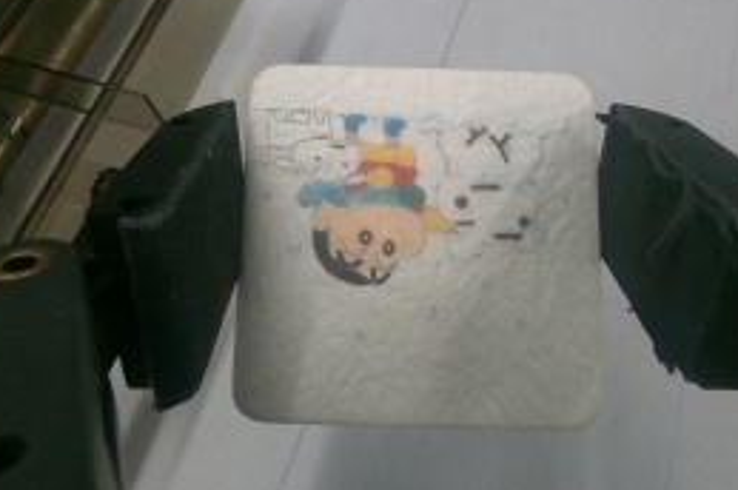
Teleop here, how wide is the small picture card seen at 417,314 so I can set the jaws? ~5.2 cm
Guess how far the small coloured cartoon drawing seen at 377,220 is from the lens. ~9.0 cm
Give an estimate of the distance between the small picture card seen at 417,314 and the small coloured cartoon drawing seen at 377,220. ~1.5 cm
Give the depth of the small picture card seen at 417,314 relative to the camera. ~8.8 cm
